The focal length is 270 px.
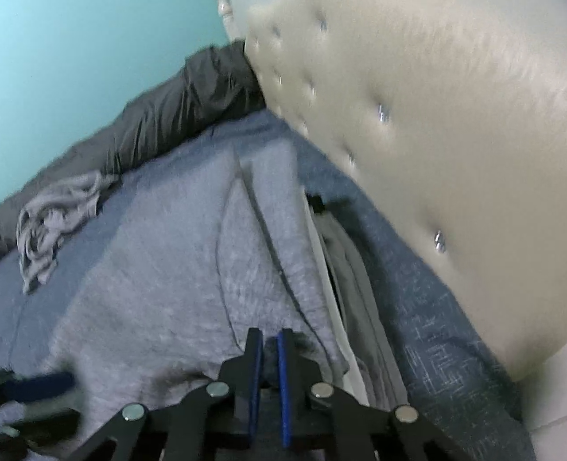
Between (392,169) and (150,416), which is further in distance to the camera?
(392,169)

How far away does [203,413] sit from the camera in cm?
6.0

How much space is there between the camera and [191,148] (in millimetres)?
797

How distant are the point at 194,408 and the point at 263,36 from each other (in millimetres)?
635

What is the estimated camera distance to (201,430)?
54 mm

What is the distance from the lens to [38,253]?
0.564m

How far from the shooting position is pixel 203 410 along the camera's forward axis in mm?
62

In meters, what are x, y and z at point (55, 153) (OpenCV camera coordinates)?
(-1.045, -0.412, 0.904)

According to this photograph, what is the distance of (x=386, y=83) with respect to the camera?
0.736ft

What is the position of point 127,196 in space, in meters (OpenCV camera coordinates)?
(-0.451, -0.114, 0.702)

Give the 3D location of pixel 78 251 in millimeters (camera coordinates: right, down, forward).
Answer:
(-538, 36, 567)

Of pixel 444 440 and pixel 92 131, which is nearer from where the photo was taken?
pixel 444 440

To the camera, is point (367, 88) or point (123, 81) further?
point (123, 81)

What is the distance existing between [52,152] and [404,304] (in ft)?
4.705

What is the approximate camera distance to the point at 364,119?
302 millimetres

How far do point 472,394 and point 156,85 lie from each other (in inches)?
48.31

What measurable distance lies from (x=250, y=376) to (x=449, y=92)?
22.1cm

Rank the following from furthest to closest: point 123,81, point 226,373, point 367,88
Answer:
point 123,81 > point 367,88 > point 226,373

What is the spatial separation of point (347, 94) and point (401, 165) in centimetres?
12.0

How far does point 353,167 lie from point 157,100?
73.7 centimetres

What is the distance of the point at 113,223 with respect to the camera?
1.997 ft

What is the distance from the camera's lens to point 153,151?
0.818m

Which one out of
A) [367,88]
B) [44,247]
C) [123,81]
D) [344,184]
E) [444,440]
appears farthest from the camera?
[123,81]
